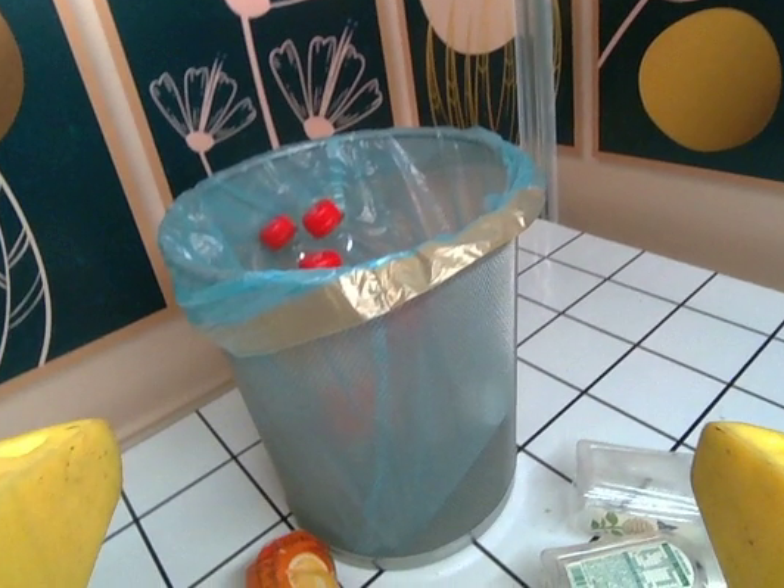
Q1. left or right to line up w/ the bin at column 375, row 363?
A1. Going by the photo, left.

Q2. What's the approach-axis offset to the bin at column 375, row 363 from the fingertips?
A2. About 7.8 inches along the axis.

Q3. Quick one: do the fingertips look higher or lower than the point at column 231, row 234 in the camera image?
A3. The fingertips are lower in the camera image.

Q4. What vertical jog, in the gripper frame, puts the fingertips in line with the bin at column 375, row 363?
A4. Go 5.5 inches down.

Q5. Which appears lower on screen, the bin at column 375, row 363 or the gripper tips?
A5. The gripper tips are lower in the picture.

